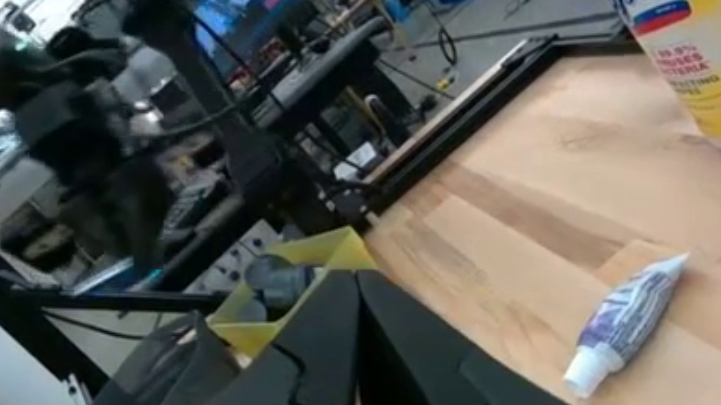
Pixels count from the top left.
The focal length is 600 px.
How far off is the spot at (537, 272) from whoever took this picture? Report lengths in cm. 45.9 cm
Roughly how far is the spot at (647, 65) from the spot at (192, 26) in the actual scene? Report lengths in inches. 20.3 in
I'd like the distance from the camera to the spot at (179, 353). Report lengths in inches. 27.8 in
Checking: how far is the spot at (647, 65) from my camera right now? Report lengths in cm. 60.7 cm
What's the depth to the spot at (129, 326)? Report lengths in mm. 775 mm
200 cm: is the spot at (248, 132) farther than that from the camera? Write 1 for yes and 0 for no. 0
